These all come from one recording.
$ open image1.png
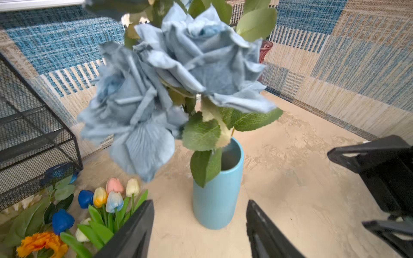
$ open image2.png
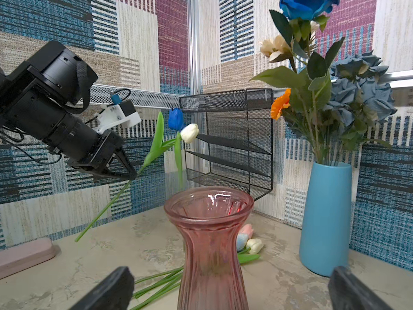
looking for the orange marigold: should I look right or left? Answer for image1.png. left
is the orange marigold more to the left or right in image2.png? right
